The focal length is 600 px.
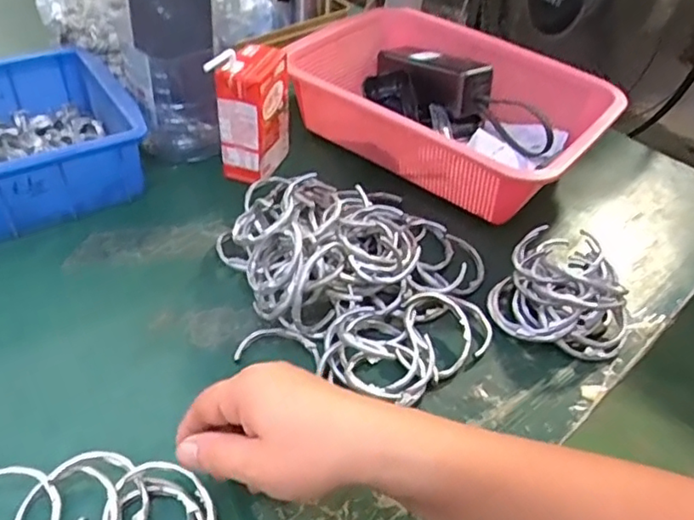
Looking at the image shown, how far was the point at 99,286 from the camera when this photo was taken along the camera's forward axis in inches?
18.04

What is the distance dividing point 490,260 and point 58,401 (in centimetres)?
34.0

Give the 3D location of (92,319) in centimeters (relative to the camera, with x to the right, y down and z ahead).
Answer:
(-18.4, 4.3, 43.5)

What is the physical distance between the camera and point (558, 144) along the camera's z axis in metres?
0.621

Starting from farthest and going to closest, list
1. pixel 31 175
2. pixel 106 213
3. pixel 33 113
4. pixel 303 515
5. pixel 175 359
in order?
pixel 33 113
pixel 106 213
pixel 31 175
pixel 175 359
pixel 303 515

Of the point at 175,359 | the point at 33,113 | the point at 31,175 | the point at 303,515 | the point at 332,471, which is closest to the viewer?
the point at 332,471

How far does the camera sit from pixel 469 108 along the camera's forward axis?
0.610 m

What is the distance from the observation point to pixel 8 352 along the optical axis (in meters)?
0.408

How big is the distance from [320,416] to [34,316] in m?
0.256

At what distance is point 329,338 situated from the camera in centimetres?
41.9

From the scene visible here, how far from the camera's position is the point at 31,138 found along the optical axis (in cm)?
54.5

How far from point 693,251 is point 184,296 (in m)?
0.434

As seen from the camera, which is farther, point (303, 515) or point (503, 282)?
point (503, 282)

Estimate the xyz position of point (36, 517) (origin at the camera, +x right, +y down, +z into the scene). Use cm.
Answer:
(-17.1, 14.2, 33.1)

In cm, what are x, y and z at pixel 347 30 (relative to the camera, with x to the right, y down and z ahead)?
(0.0, -24.6, 64.6)

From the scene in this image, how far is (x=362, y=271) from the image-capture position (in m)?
0.442

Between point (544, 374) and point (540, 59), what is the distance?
0.349m

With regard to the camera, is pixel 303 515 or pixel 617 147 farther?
pixel 617 147

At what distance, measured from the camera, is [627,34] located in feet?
2.431

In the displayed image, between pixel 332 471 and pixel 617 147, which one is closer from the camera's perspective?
pixel 332 471

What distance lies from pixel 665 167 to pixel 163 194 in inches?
20.17

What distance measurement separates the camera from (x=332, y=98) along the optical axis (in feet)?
1.849
